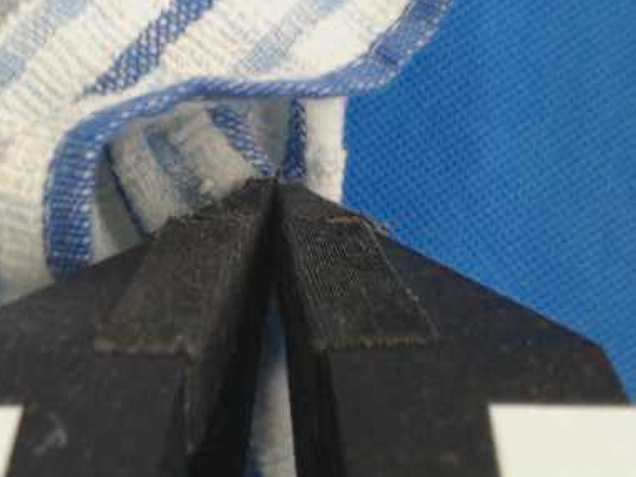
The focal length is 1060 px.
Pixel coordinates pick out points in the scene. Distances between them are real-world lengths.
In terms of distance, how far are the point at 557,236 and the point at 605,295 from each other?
0.022m

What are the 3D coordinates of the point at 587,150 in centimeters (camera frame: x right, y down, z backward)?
(4.5, -1.5, -18.0)

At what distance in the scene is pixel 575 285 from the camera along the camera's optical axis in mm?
115

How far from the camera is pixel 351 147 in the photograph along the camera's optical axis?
177 millimetres

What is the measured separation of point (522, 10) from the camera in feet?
0.591

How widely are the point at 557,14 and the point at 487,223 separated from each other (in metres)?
0.052

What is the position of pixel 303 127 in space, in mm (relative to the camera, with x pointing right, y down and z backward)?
(-2, -16, -155)

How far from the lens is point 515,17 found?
0.180m

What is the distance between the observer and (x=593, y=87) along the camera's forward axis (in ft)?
0.592

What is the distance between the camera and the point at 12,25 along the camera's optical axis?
0.462 ft

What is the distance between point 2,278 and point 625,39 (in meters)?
0.113

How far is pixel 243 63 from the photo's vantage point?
15.0 centimetres

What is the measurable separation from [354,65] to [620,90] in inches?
2.05

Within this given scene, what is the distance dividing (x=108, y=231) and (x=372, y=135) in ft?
0.169

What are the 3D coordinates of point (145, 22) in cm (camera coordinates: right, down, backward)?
(-2.4, -3.0, -14.5)

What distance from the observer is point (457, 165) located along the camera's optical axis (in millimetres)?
179

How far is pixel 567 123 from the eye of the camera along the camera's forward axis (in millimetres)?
180
